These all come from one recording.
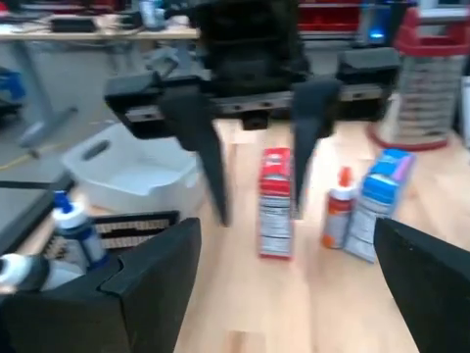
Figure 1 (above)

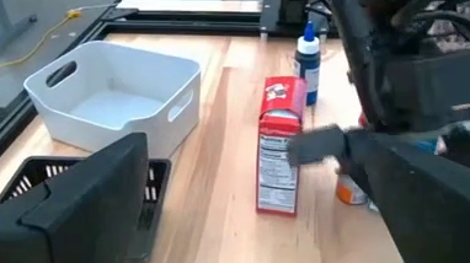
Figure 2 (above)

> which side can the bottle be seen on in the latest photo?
right
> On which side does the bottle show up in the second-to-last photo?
left
